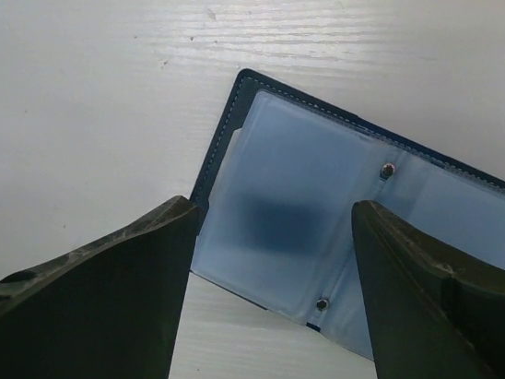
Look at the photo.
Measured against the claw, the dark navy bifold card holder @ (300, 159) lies right.
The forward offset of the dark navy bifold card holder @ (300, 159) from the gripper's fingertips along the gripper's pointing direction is 3.5 cm.
